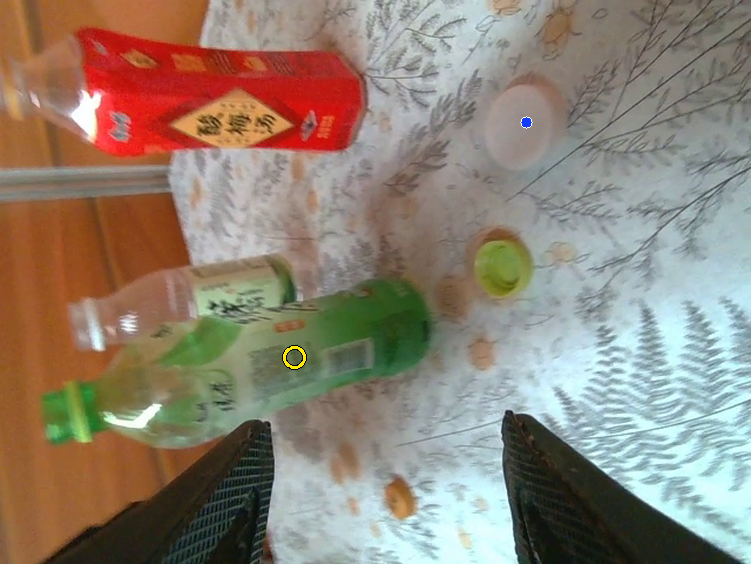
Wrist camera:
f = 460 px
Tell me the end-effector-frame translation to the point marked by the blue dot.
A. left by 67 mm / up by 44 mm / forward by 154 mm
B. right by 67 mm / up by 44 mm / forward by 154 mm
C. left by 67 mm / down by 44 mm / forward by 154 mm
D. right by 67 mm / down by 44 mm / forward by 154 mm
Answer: B
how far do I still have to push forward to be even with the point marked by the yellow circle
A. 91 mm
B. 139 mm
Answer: B
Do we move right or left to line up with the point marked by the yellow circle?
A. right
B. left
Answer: B
